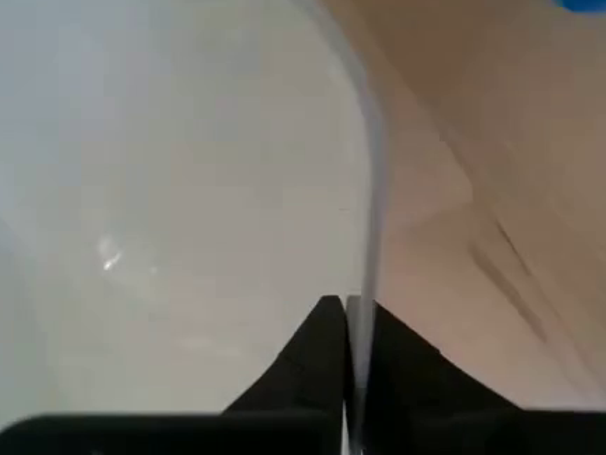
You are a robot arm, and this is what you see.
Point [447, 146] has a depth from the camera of 7.0 inches.
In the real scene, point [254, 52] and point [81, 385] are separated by 8.0 inches, point to point.
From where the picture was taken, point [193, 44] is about 7.4 inches away.
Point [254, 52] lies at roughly 7.2 inches from the camera.
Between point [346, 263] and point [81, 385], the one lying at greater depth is point [81, 385].
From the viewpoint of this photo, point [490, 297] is 8.2 inches away.
